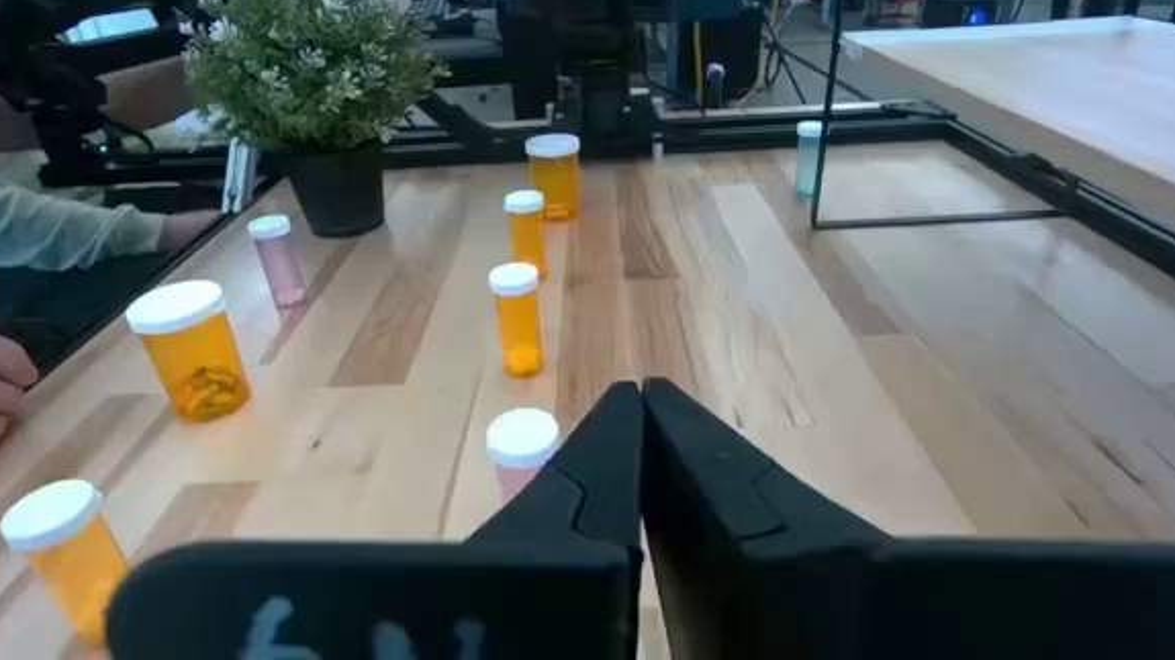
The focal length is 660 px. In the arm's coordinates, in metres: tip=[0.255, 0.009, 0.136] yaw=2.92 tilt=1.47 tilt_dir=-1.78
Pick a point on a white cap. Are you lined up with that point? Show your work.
White cap: pixel (58, 509)
Spot straight below the gripper: below the image
Error right in the image ≈ -0.192 m
Error up in the image ≈ 0.074 m
Image right, in the arm's axes = (cos(yaw), sin(yaw)) = (cos(2.92), sin(2.92)) = (-0.976, 0.220)
Image up, in the arm's axes = (-sin(yaw), cos(yaw)) = (-0.220, -0.976)
Move = error right × image right + error up × image up = -0.192 × (-0.976, 0.220) + 0.074 × (-0.220, -0.976) = (0.171, -0.114) m
Target = tip + move = (0.255, 0.009) + (0.171, -0.114) = (0.426, -0.105) m
Distance to move = √(0.171² + (-0.114)²) = 0.206 m
Lined up (within 0.02 m)? 0.206 ≥ 0.02, so no
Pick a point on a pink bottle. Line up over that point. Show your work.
Pink bottle: pixel (270, 227)
Spot straight below the gripper: below the image
Error right in the image ≈ -0.223 m
Error up in the image ≈ 0.322 m
Image right, in the arm's axes = (cos(yaw), sin(yaw)) = (cos(2.92), sin(2.92)) = (-0.976, 0.220)
Image up, in the arm's axes = (-sin(yaw), cos(yaw)) = (-0.220, -0.976)
Move = error right × image right + error up × image up = -0.223 × (-0.976, 0.220) + 0.322 × (-0.220, -0.976) = (0.147, -0.363) m
Target = tip + move = (0.255, 0.009) + (0.147, -0.363) = (0.402, -0.354) m
Distance to move = √(0.147² + (-0.363)²) = 0.392 m
Lined up to begin with (within 0.02 m)? 0.392 ≥ 0.02, so no
